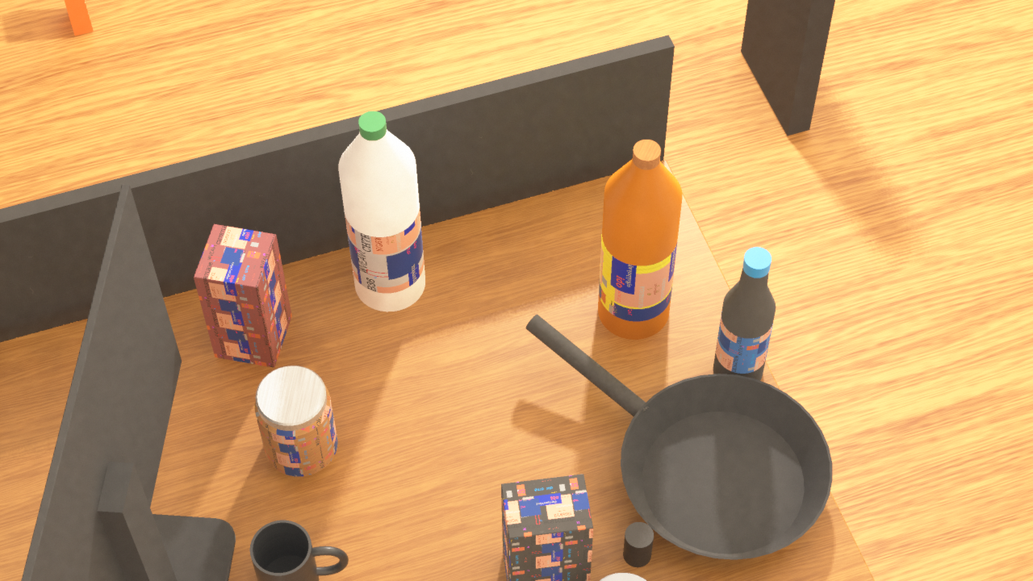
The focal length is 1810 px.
depth of the jar near x=295, y=421
Options: 6.6 ft | 39.9 ft | 12.0 ft | 21.9 ft
6.6 ft

At what distance from the camera does the bottle near x=638, y=244 appear?
Options: 3.5 ft | 6.7 ft
6.7 ft

From this vantage point, how far off is the mug near x=290, y=553?
Options: 6.7 ft | 3.6 ft
6.7 ft

Range to point x=725, y=391?
Options: 3.2 ft | 7.0 ft | 0.7 ft | 1.5 ft
7.0 ft

What's the 3D distance the mug near x=290, y=553 to the pan near x=715, y=458?
Options: 1.6 ft | 2.5 ft
1.6 ft

I'd like to know the distance between the bottle near x=638, y=244 and the jar near x=295, y=421.
Options: 1.4 ft | 2.3 ft | 0.9 ft
1.4 ft

From where this photo was taken, how far away is point x=705, y=406?
Options: 7.0 ft | 1.8 ft | 4.4 ft | 2.8 ft
7.0 ft

Is it point x=274, y=360 or point x=139, y=557 that's closer to the camera?
Options: point x=274, y=360 | point x=139, y=557
point x=139, y=557

